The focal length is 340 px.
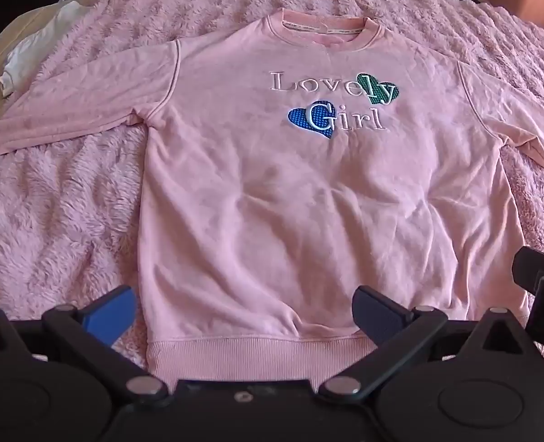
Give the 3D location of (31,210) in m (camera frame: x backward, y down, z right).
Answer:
(-0.376, -0.011, -0.326)

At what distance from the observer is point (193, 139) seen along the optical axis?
1.449 ft

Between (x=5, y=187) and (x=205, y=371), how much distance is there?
0.39 m

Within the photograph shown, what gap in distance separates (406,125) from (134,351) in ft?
1.57

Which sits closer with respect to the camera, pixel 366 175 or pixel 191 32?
pixel 366 175

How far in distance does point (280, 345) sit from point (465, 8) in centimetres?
105.8

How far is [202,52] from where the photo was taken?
52.6 centimetres

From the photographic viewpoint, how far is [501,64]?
60.7cm

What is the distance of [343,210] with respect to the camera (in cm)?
41.1

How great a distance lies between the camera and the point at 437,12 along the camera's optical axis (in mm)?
708

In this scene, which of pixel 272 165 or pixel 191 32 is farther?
pixel 191 32

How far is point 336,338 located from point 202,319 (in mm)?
145

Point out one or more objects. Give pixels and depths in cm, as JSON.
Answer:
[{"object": "pink sweatshirt", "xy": [280, 206], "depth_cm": 41.5}]

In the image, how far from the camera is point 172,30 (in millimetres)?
567

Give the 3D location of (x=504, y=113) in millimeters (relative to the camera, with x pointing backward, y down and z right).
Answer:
(-521, -200, 459)

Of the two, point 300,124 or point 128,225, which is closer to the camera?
point 128,225

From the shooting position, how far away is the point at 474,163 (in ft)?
1.52

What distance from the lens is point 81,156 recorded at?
1.378 feet
